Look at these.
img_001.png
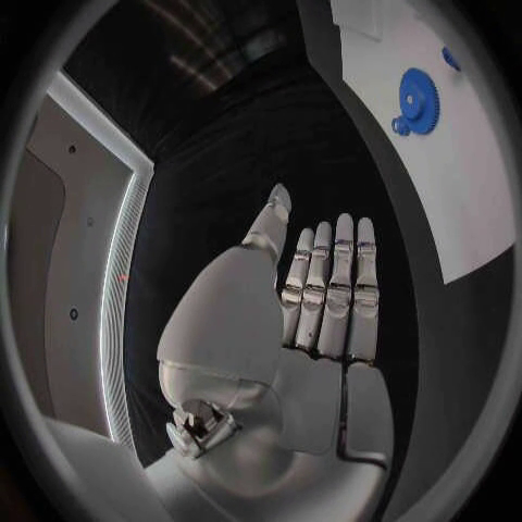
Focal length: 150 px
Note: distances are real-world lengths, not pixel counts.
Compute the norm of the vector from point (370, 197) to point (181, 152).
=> 1613 millimeters or so.
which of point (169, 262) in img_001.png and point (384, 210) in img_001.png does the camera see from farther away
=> Looks like point (169, 262) in img_001.png.
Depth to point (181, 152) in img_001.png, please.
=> Maybe 1222 millimeters.
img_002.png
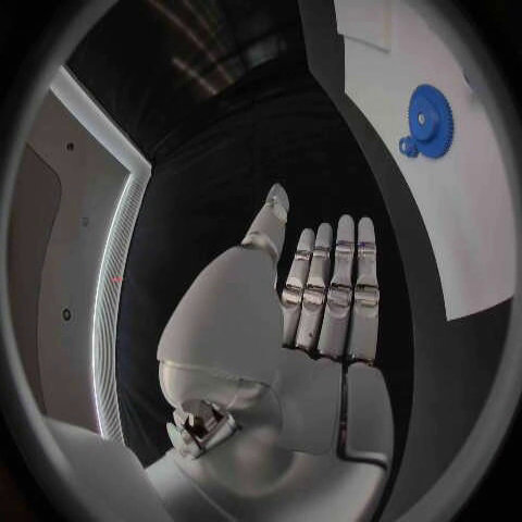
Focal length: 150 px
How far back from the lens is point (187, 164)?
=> Point (187, 164) sits about 1116 millimeters away.
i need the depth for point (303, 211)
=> Somewhere near 683 millimeters.
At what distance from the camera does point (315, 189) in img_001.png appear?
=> Roughly 676 millimeters.
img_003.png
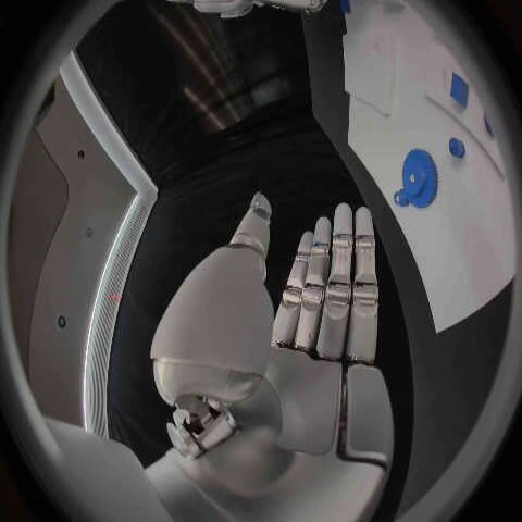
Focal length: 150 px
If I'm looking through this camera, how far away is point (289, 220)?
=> Roughly 823 millimeters.
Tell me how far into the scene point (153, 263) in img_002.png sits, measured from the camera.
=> Roughly 953 millimeters from the viewpoint.
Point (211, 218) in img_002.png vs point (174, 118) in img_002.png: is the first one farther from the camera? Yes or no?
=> No
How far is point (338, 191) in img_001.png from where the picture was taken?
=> 632 millimeters or so.
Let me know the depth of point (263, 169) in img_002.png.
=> Estimated at 820 millimeters.
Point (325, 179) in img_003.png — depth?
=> About 863 millimeters.
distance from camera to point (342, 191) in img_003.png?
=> Roughly 790 millimeters.
